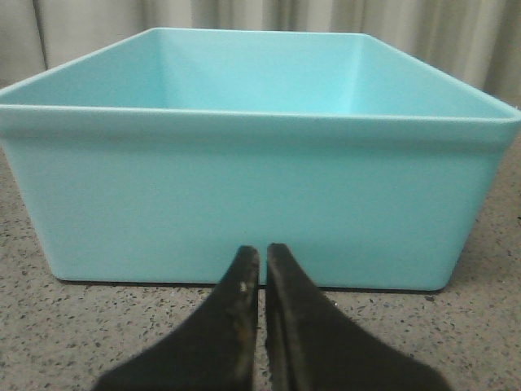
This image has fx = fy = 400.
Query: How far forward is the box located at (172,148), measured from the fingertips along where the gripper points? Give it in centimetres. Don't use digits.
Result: eight centimetres
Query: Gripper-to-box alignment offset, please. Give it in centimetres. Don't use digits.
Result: four centimetres to the left and two centimetres up
